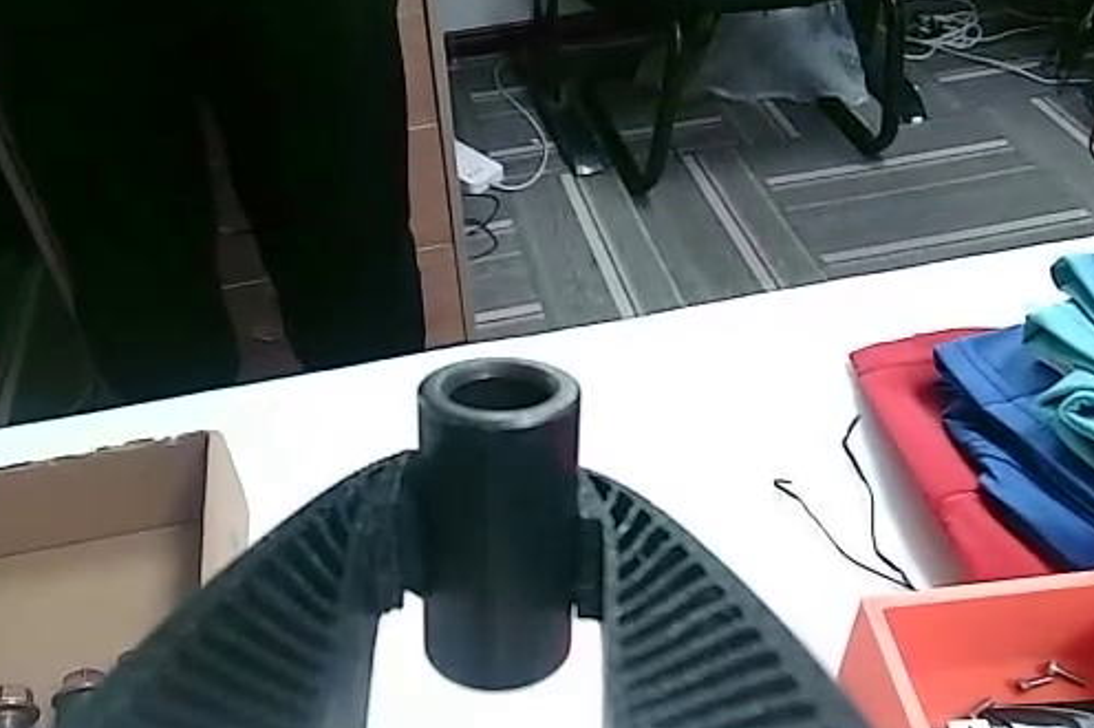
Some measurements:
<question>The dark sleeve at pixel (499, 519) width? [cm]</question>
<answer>A gripper closing on the dark sleeve at pixel (499, 519) needs an opening of about 2.1 centimetres.</answer>
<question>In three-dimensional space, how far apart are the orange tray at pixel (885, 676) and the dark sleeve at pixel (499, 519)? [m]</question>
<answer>Going straight from the orange tray at pixel (885, 676) to the dark sleeve at pixel (499, 519) covers 0.217 metres.</answer>
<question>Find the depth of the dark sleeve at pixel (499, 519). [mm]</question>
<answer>From the lens, the dark sleeve at pixel (499, 519) is about 131 millimetres away.</answer>
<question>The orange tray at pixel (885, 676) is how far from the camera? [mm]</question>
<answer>The orange tray at pixel (885, 676) sits 301 millimetres from the camera.</answer>
